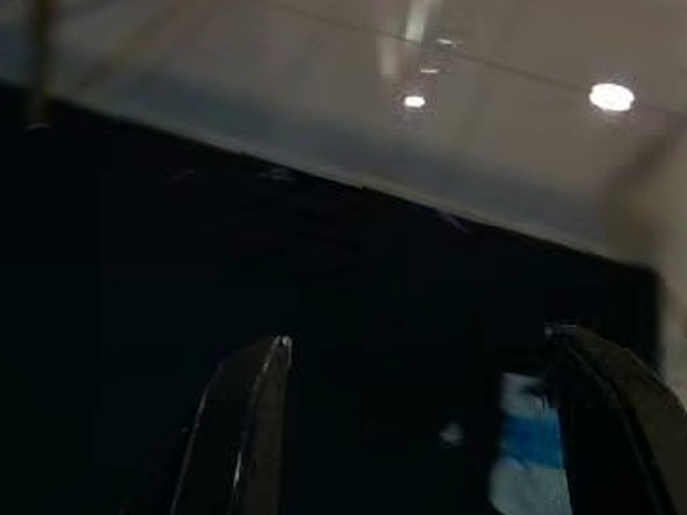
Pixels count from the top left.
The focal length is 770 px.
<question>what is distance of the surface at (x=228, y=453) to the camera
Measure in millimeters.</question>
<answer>Approximately 80 millimeters</answer>
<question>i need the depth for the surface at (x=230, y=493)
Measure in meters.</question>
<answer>Approximately 0.08 meters</answer>
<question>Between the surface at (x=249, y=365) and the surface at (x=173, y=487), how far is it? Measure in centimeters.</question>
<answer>Approximately 2 centimeters</answer>
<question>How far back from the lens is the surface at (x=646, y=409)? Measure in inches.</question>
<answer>Approximately 3 inches</answer>
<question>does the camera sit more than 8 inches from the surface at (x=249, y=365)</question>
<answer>Nope</answer>
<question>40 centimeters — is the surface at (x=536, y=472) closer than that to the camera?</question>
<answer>Nope</answer>
